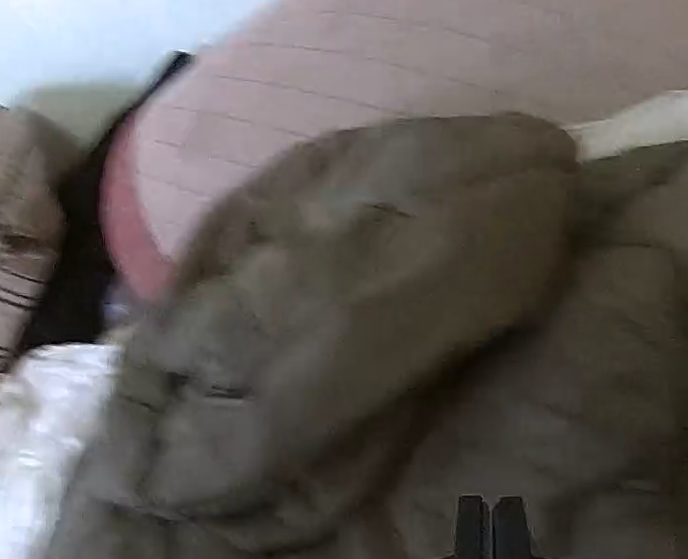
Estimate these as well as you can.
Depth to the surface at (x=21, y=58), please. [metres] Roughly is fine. 0.74
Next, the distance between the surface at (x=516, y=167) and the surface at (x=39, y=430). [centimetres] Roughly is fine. 62
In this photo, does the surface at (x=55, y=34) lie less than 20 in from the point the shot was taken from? No
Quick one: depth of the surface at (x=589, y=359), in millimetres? 154
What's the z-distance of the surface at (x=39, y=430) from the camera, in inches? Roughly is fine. 24
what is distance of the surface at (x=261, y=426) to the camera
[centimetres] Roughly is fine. 19
